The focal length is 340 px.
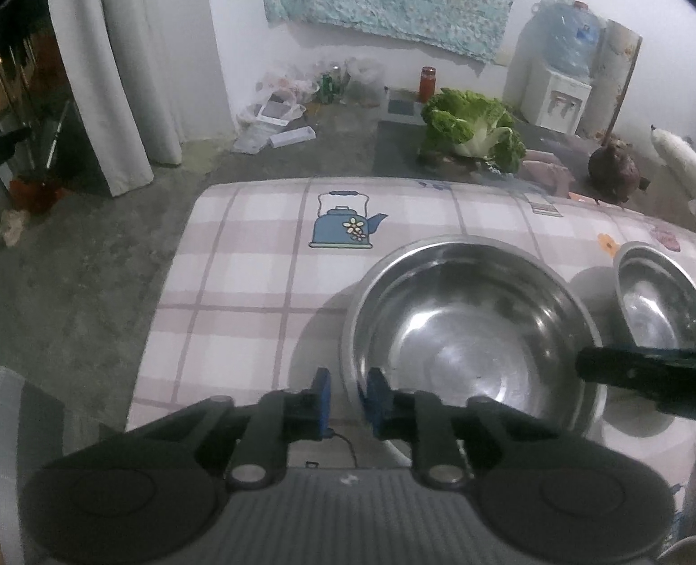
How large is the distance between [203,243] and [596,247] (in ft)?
1.290

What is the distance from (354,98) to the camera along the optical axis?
4.856 ft

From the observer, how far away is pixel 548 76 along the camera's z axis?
3.967 feet

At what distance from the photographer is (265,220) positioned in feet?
0.968

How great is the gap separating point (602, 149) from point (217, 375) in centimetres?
62.2

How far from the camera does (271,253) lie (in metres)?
0.273

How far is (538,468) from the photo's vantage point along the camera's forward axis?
0.052 metres

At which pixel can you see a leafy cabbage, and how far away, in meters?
(475,125), 0.406 meters

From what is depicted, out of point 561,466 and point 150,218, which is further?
point 150,218

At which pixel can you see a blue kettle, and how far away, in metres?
(345, 226), 0.290 metres

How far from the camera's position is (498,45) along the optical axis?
4.293ft

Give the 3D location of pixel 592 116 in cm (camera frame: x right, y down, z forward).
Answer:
(137.4, -96.0, 133.9)

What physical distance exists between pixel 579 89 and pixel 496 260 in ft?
5.733

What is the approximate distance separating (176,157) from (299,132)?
529mm

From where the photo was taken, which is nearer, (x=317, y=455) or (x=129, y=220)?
(x=317, y=455)

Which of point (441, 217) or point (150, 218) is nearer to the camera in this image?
point (441, 217)

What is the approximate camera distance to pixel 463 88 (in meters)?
1.569

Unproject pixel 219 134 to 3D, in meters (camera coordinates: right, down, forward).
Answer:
(-0.583, -0.685, 1.347)

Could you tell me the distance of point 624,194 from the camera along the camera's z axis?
0.396 m

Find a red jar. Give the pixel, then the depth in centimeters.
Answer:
[427, 84], 146.8 centimeters

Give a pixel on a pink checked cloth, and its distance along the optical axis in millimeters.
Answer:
(255,279), 257 millimeters
